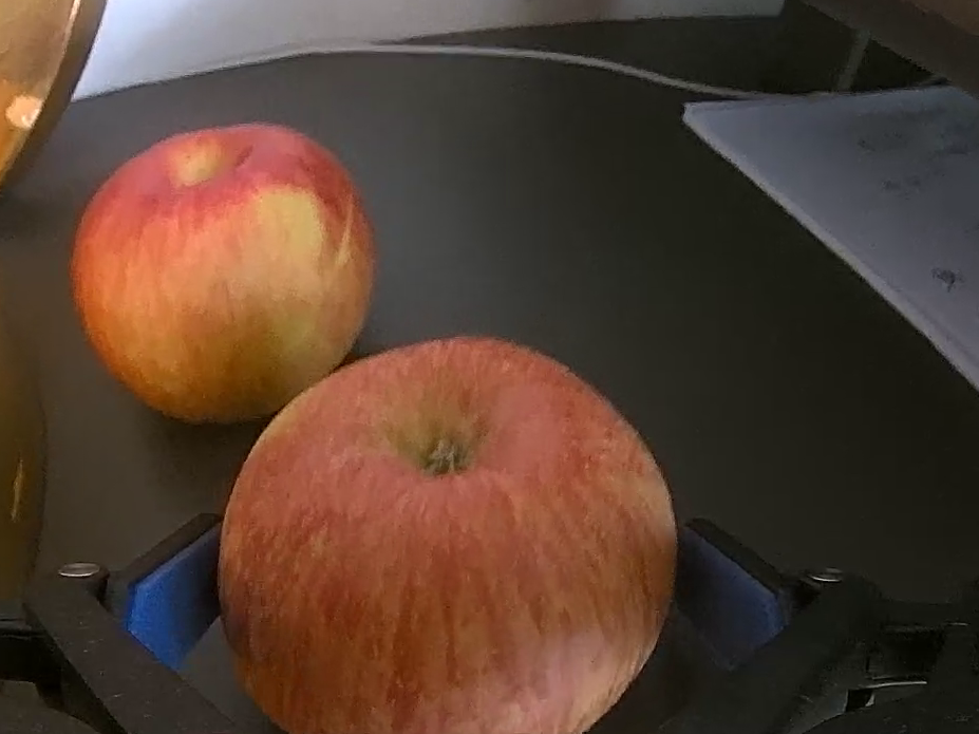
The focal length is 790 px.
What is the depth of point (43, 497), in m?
0.191
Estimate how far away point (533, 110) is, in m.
0.367
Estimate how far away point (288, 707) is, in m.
0.100
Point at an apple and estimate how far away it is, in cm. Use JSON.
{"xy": [448, 518], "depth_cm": 9.6}
